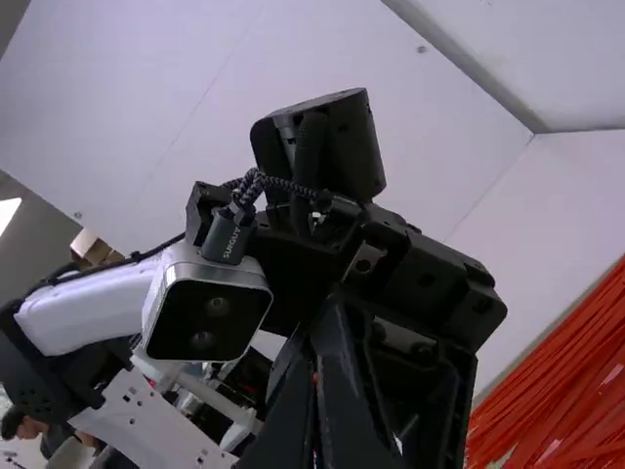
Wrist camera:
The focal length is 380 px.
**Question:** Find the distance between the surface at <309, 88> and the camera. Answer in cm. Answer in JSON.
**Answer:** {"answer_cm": 80.0}

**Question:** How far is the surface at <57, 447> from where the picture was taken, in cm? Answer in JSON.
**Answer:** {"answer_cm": 201.3}

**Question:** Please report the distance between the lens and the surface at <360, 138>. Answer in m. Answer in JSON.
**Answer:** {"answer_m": 0.206}

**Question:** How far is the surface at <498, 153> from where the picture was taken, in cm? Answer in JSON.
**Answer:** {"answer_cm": 81.5}

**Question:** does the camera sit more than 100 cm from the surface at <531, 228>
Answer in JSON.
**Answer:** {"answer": false}

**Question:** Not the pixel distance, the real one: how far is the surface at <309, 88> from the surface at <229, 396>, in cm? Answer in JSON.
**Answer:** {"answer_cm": 164.4}

